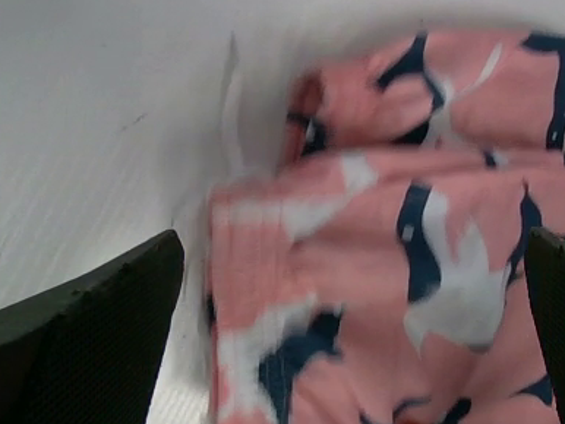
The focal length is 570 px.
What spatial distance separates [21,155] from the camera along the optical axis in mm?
229

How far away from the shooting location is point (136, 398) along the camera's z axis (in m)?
0.129

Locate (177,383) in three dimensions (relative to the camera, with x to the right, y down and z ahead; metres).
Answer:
(-0.045, 0.075, 0.270)

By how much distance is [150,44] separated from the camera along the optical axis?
0.783ft

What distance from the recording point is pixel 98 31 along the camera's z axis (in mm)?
231

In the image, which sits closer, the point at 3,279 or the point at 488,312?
the point at 3,279

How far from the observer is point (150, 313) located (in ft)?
0.448

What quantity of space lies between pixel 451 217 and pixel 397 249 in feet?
0.101

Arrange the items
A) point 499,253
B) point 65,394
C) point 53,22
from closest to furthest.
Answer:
point 65,394, point 53,22, point 499,253

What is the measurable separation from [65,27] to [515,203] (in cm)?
21.5

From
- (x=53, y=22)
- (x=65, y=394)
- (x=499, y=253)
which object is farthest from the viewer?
(x=499, y=253)

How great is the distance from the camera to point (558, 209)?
11.64 inches

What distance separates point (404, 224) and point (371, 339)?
0.057 meters

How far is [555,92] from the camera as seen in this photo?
0.955ft

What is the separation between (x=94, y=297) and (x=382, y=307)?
18.0 cm

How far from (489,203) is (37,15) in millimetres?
208

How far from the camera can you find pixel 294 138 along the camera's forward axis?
0.258m

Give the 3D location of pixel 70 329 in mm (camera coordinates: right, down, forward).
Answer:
(-34, 19, 101)

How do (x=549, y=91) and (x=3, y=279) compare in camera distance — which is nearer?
(x=3, y=279)

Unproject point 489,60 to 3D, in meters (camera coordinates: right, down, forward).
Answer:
(0.100, -0.074, 0.269)

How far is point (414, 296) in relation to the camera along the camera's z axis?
0.272 meters

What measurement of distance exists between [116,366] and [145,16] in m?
0.160

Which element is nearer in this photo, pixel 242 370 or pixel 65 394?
pixel 65 394
